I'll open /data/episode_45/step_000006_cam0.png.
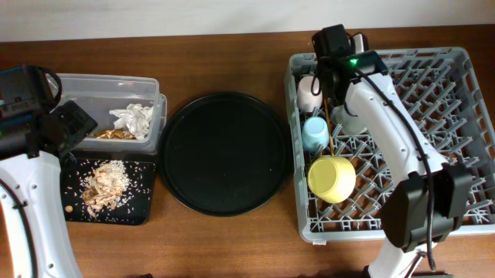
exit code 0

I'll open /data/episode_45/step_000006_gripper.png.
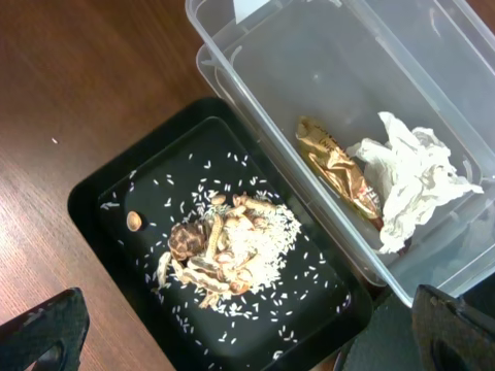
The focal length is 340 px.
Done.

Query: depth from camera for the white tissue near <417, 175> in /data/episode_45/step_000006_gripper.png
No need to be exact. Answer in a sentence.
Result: The distance between the camera and the white tissue near <417, 175> in /data/episode_45/step_000006_gripper.png comes out to 31 centimetres.
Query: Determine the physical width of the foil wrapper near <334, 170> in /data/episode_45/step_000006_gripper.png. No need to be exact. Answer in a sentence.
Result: The foil wrapper near <334, 170> in /data/episode_45/step_000006_gripper.png has a width of 3 centimetres.
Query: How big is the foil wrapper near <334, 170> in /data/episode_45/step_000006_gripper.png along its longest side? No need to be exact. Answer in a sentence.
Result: Along its longest axis, the foil wrapper near <334, 170> in /data/episode_45/step_000006_gripper.png measures 12 centimetres.
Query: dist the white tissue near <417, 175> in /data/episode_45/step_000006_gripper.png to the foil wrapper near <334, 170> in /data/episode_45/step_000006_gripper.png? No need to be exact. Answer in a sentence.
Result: The direct distance between the white tissue near <417, 175> in /data/episode_45/step_000006_gripper.png and the foil wrapper near <334, 170> in /data/episode_45/step_000006_gripper.png works out to 8 centimetres.
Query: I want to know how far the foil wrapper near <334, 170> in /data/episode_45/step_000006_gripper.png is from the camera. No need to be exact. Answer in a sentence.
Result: The image puts the foil wrapper near <334, 170> in /data/episode_45/step_000006_gripper.png at a depth of 33 centimetres.
